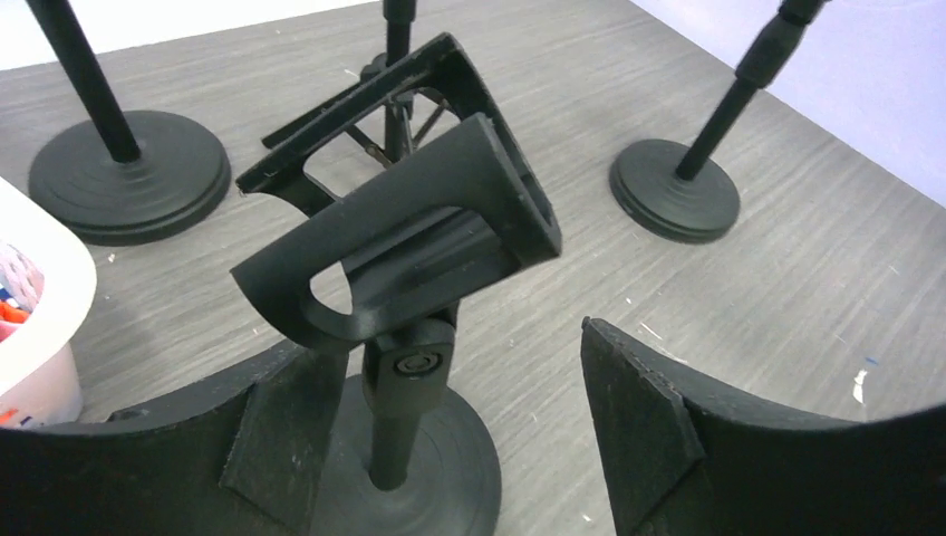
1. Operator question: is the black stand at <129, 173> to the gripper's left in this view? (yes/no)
Yes
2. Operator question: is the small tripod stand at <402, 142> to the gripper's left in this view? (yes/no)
Yes
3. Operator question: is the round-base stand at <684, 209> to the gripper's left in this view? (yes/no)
No
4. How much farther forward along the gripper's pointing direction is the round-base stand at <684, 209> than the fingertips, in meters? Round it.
0.20 meters ahead.
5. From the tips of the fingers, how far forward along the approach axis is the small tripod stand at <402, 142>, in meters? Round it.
Something like 0.20 meters.
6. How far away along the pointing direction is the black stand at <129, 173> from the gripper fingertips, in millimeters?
About 155 millimeters along the axis.
